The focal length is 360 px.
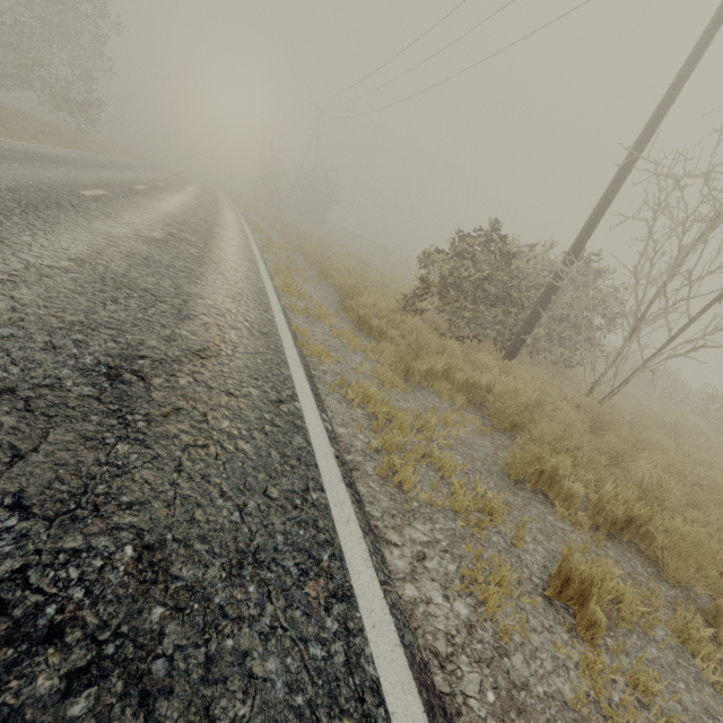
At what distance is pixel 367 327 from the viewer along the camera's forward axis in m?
7.03

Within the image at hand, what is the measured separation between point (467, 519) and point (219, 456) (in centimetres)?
195

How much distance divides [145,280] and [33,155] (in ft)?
31.7

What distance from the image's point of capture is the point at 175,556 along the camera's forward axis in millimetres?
1486

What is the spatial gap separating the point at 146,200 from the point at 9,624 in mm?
11331

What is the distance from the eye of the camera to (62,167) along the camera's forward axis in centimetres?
955

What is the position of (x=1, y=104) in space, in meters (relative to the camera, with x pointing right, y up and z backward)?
(-20.37, 14.55, -20.47)

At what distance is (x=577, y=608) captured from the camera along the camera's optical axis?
7.78 ft

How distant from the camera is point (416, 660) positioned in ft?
5.20

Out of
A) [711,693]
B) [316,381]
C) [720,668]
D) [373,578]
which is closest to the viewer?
[373,578]

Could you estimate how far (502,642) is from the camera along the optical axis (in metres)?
1.97

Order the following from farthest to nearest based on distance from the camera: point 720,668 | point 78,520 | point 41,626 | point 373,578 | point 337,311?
point 337,311 → point 720,668 → point 373,578 → point 78,520 → point 41,626

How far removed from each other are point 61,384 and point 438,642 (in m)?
2.48

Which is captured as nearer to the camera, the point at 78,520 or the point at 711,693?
the point at 78,520

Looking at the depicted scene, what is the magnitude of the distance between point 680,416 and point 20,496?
564 inches

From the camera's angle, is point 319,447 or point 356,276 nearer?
point 319,447

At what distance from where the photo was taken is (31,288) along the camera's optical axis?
9.66ft

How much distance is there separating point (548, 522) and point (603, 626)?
4.03 ft

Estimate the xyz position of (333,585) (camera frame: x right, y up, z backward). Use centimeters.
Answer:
(-13, -105, -169)

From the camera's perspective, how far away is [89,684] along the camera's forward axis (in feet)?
3.44

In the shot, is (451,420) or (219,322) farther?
(451,420)

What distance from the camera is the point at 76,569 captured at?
50.9 inches

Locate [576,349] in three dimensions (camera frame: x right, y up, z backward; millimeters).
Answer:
(5832, 321, -9797)
